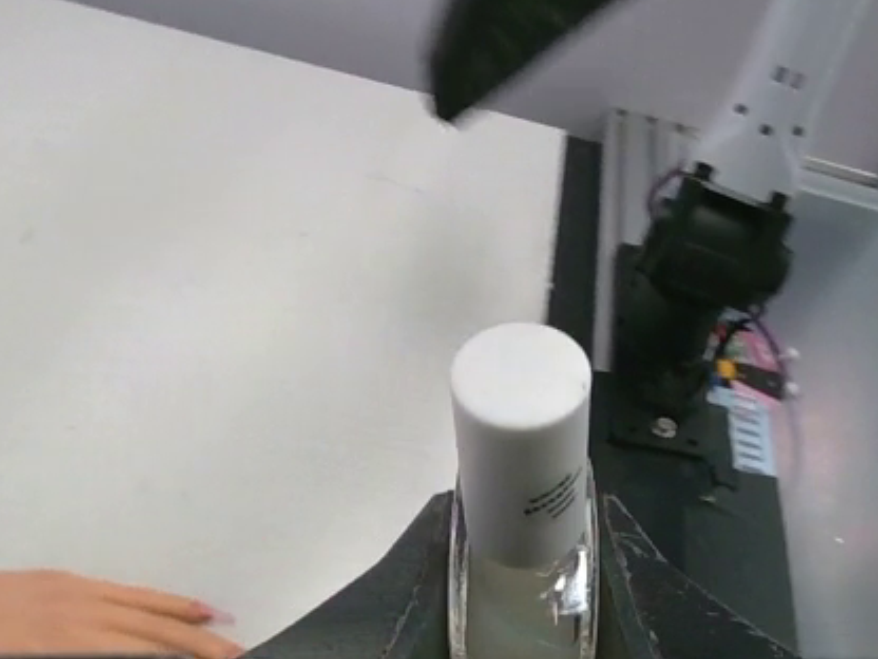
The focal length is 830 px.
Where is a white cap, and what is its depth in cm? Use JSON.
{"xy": [520, 374], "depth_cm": 8.5}
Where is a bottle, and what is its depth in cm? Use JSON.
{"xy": [524, 520], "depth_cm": 9.4}
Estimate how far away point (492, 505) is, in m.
0.09
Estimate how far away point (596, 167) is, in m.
0.72
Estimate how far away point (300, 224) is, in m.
0.59
